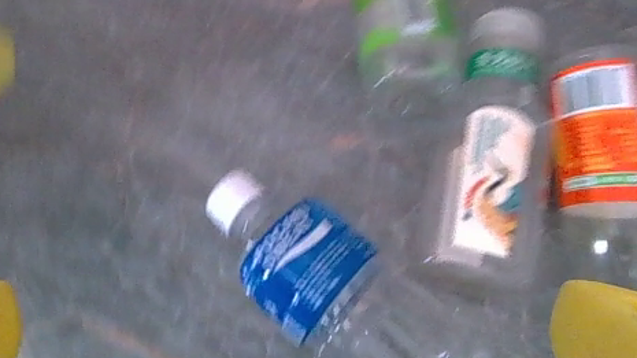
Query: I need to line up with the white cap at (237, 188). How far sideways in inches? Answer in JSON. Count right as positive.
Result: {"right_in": -1.0}
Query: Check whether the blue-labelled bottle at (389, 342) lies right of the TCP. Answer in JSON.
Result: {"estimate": true}
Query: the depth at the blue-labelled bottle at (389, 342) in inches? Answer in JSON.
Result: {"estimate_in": 11.7}
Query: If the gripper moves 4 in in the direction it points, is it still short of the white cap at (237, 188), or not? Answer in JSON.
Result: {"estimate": true}
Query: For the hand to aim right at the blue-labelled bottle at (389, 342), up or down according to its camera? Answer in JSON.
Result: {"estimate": "down"}
